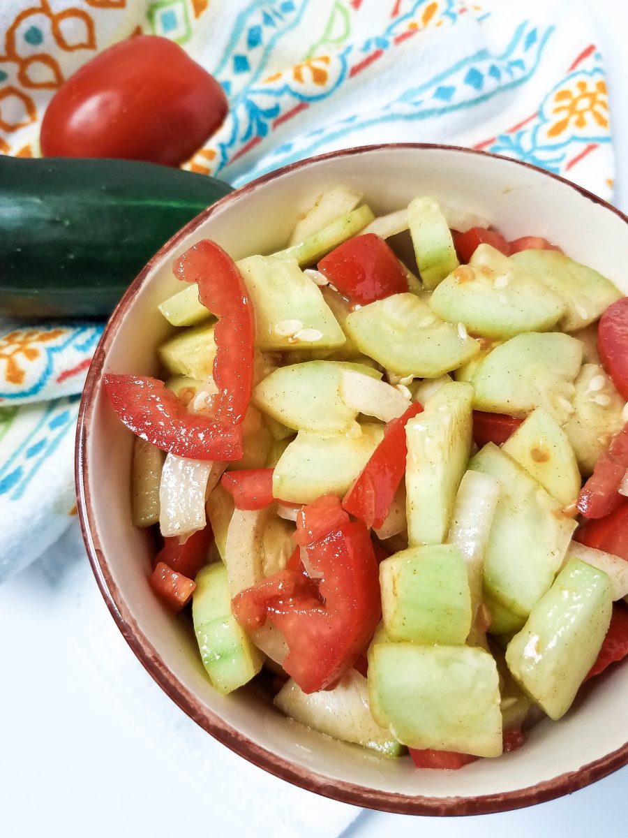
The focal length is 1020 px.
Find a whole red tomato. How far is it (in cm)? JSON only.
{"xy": [135, 105], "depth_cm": 37.0}
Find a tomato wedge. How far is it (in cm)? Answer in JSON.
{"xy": [326, 609], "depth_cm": 23.7}
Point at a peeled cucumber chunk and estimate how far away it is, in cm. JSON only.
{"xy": [520, 535], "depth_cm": 24.1}
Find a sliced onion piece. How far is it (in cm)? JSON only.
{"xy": [474, 531], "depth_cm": 24.0}
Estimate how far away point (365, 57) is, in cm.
36.1
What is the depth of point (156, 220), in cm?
35.0
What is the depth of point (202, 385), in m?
0.27
